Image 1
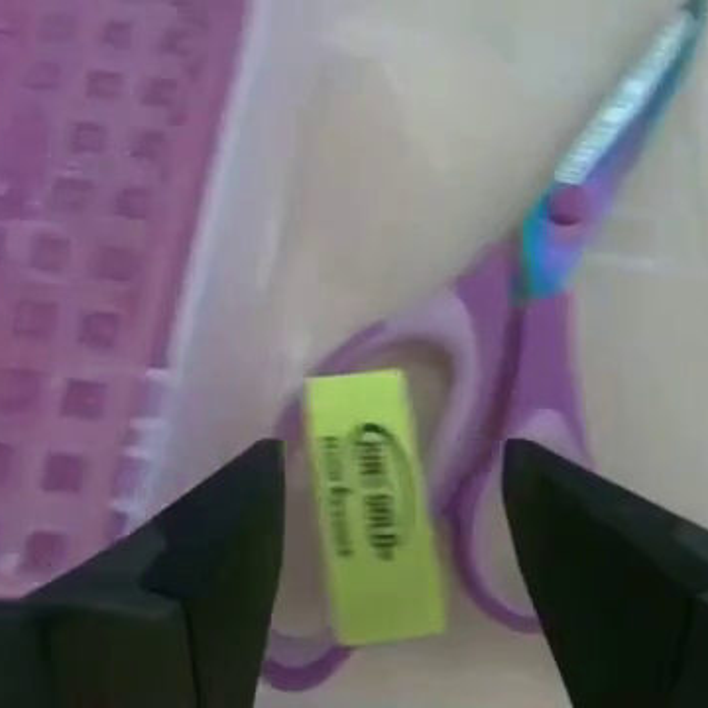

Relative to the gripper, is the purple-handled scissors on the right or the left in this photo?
right
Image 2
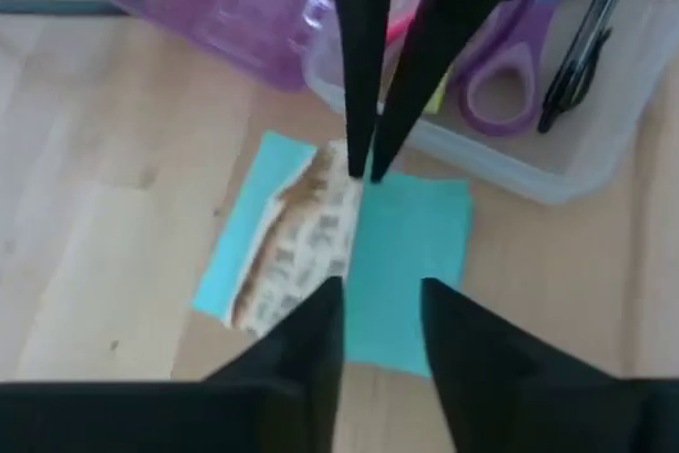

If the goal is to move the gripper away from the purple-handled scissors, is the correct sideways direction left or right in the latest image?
left
